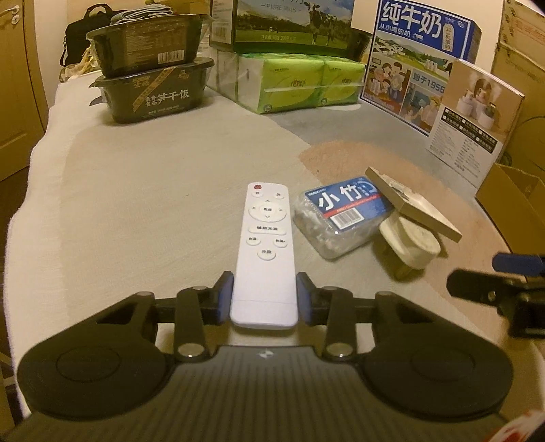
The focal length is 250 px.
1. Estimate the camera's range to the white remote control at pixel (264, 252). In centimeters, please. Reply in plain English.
Relative to the camera, the white remote control at pixel (264, 252) sits at a depth of 17 centimeters.
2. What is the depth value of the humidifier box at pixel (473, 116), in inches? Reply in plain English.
The estimated depth of the humidifier box at pixel (473, 116) from the camera is 11 inches.
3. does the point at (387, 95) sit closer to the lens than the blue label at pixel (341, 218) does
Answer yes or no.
no
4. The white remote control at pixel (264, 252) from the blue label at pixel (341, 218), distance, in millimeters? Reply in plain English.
A straight line from the white remote control at pixel (264, 252) to the blue label at pixel (341, 218) would be 65 millimeters long.
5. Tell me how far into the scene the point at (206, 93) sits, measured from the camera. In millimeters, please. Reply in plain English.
From where the picture was taken, the point at (206, 93) is about 461 millimeters away.
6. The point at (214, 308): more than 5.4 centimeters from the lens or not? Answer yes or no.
yes
